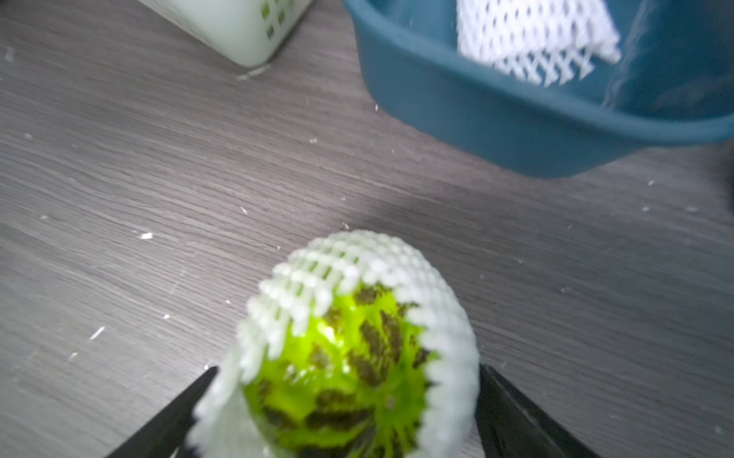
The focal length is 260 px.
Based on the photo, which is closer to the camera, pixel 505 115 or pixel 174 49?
pixel 505 115

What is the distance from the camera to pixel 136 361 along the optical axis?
5.63 inches

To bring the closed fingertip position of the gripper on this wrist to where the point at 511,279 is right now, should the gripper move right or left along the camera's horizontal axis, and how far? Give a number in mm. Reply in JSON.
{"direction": "right", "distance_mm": 80}

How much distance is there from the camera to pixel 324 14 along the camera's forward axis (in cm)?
16.7

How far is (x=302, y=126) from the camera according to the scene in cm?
15.7

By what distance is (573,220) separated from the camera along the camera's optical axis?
0.13 metres

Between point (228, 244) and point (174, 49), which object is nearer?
point (228, 244)

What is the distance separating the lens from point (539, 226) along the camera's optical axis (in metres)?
0.14

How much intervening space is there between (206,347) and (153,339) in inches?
1.26

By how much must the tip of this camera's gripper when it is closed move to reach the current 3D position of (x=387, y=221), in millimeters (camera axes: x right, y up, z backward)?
(17, 55, -47)

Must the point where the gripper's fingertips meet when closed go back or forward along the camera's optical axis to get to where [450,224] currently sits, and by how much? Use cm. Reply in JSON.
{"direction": "forward", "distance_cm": 4.4}

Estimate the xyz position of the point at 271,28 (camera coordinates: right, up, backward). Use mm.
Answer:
(-46, 104, -141)

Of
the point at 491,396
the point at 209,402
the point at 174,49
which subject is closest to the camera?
the point at 209,402

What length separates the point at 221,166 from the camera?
0.516 ft

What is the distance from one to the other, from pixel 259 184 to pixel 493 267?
5.43 inches

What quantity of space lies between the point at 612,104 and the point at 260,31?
19.1 centimetres

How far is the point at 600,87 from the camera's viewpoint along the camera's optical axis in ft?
0.46

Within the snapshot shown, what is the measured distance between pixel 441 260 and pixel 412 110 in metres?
0.07

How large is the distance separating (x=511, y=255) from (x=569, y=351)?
49 millimetres

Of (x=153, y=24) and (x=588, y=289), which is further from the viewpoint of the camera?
(x=153, y=24)

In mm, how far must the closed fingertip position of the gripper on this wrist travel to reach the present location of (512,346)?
84

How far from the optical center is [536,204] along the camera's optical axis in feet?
0.45

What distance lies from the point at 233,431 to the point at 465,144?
13.8 centimetres

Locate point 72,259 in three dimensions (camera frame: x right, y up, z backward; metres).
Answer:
(-0.173, -0.016, -0.157)

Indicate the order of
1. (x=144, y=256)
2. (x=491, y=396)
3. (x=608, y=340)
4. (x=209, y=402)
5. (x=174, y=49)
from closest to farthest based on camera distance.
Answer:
(x=209, y=402) < (x=491, y=396) < (x=608, y=340) < (x=144, y=256) < (x=174, y=49)

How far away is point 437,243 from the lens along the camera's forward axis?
0.14 metres

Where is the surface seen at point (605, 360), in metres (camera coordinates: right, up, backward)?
(0.120, -0.057, -0.122)
